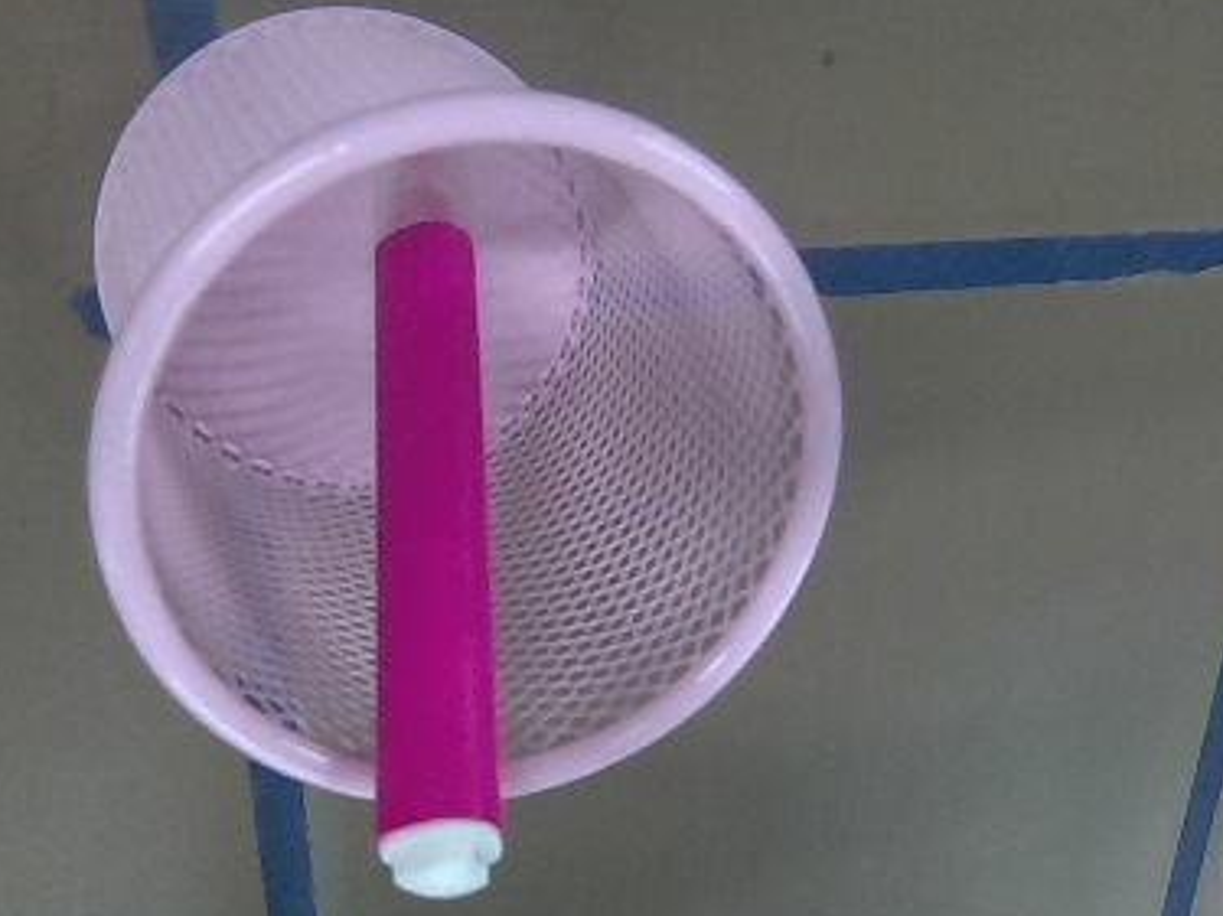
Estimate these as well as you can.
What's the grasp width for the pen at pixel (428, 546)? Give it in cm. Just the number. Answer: 1.4
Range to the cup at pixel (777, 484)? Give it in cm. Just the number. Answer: 20.4
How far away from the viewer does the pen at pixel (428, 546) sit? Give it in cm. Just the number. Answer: 19.5
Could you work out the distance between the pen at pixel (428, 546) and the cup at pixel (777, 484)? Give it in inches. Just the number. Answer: 1.8
